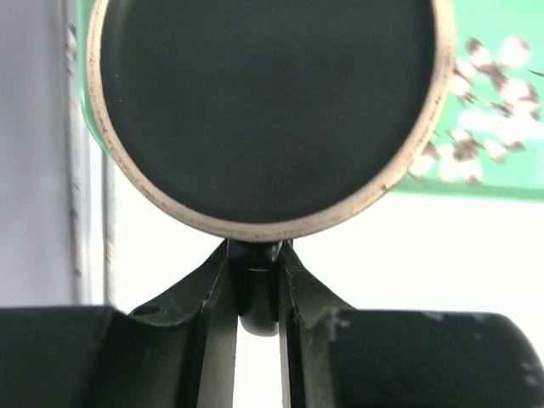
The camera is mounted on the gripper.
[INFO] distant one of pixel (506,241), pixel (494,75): Pixel (506,241)
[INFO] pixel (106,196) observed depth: 229 mm
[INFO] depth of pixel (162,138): 93 mm
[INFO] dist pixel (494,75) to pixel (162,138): 234 mm
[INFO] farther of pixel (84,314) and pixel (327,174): Pixel (327,174)
